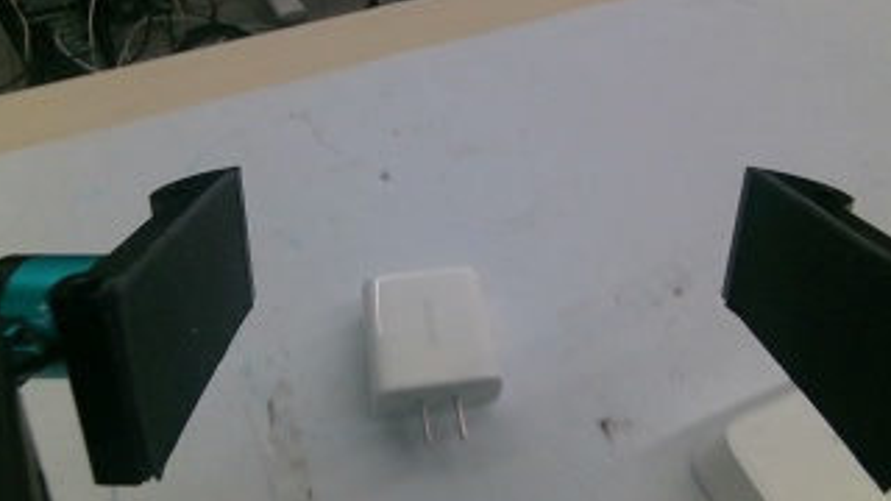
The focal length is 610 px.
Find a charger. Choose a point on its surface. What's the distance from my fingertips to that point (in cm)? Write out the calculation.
Where the fingertips would meet: at (489, 229), depth ≈ 11.2 cm
Charger: at (432, 349), depth ≈ 21.6 cm
Ahead = object depth - fingertip depth = 21.6 - 11.2 = 10.4 cm
Right of the fingertips ≈ -1.0 cm
Down from the fingertips ≈ 4.9 cm
Distance = √(ahead² + right² + down²) = √(10.4² + (-1.0)² + 4.9²) = 11.5 cm
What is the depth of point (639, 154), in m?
0.33
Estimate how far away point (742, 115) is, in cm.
35.5
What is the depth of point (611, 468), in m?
0.22
